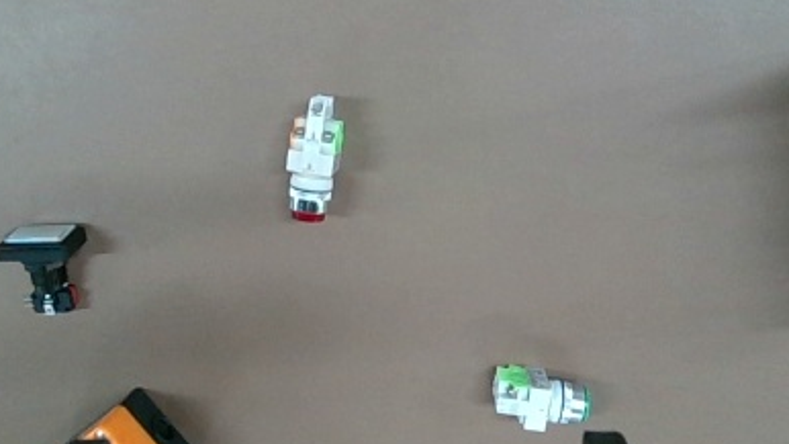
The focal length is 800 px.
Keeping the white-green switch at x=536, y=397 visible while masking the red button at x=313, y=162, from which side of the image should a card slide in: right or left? left
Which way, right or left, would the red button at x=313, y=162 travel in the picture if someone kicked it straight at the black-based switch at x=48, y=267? left
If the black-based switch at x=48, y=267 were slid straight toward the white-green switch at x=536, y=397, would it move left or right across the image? right
